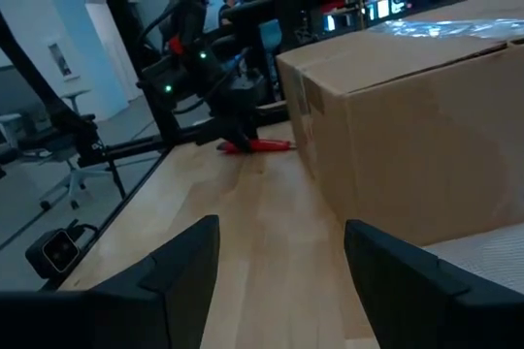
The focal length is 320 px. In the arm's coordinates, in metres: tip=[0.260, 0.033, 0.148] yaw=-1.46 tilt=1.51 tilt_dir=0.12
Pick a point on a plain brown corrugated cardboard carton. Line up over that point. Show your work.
Plain brown corrugated cardboard carton: at (426, 112)
Spot straight below the gripper: below the image
Gap right in the image: about 0.114 m
Gap up in the image: about 0.134 m
Image right, in the arm's axes = (cos(yaw), sin(yaw)) = (cos(-1.46), sin(-1.46)) = (0.111, -0.994)
Image up, in the arm's axes = (-sin(yaw), cos(yaw)) = (0.994, 0.111)
Move = gap right * image right + gap up * image up = 0.114 * (0.111, -0.994) + 0.134 * (0.994, 0.111) = (0.146, -0.098) m
New position = tip + move = (0.260, 0.033) + (0.146, -0.098) = (0.406, -0.065) m
Distance to move = sqrt(0.146^2 + (-0.098)^2) = 0.176 m
Lined up already (within 0.02 m)? 0.176 >= 0.02, so no
